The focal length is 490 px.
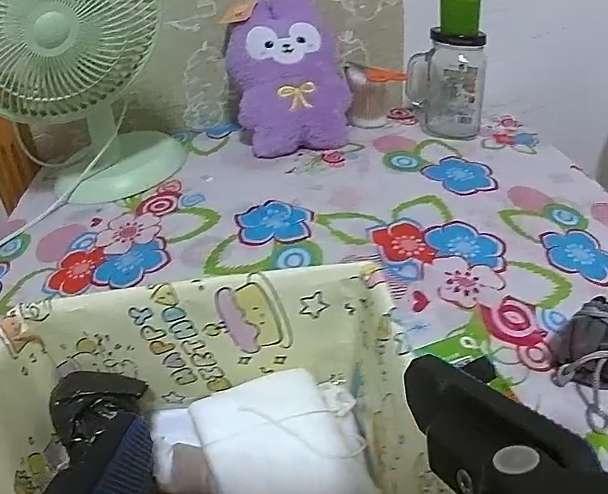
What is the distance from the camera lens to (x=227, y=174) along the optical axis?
544 mm

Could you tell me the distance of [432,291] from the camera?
1.170 feet

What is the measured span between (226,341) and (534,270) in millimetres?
269

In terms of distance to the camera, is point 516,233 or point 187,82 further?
point 187,82

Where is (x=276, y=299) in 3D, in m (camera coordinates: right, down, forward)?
(-0.013, 0.025, 0.232)

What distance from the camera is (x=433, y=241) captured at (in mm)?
415

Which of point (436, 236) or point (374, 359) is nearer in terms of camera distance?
point (374, 359)

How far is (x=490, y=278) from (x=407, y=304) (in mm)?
77

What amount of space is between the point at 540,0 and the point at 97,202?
717 mm

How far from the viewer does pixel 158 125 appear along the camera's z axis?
0.667 metres

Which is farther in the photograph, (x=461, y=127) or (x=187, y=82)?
(x=187, y=82)

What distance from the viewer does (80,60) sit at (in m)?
0.395

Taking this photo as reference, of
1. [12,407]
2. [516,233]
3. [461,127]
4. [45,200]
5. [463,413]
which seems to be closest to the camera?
[463,413]

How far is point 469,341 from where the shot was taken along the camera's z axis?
28.1 cm

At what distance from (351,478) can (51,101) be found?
1.389ft

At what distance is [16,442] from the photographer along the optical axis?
0.187 metres

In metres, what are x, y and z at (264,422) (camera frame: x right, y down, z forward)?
(-0.018, 0.079, 0.208)

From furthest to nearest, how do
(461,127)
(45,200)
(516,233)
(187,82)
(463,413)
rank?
(187,82) → (461,127) → (45,200) → (516,233) → (463,413)

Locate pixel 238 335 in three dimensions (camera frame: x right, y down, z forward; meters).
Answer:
(-0.033, 0.044, 0.239)

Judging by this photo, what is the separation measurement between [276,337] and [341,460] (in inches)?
2.84

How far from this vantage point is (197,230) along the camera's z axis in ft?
1.481

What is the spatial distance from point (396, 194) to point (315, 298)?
27.6 cm

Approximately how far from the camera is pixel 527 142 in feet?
1.955
